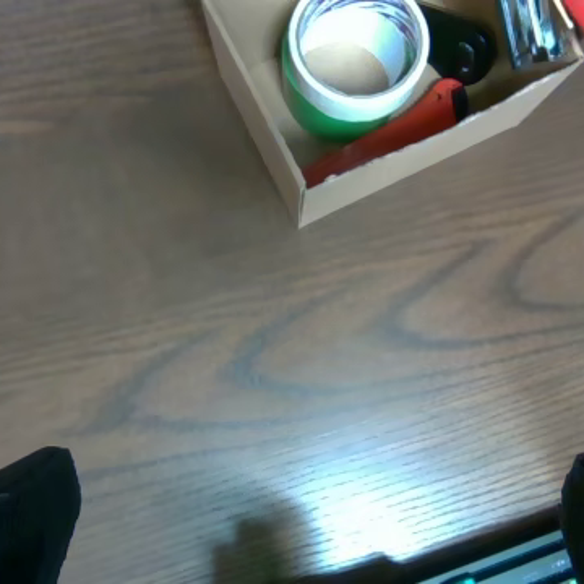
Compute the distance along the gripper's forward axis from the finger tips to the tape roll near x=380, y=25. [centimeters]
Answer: Close to 33.1 cm.
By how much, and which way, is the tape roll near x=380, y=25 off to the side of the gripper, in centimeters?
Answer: 4.3 cm to the right.
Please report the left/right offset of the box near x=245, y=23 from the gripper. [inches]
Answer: Approximately 2.0 in to the left.
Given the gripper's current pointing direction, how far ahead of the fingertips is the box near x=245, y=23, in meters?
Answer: Close to 0.343 m.
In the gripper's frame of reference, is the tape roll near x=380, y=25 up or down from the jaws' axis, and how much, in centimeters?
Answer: It's 7.9 cm up in the gripper's frame.
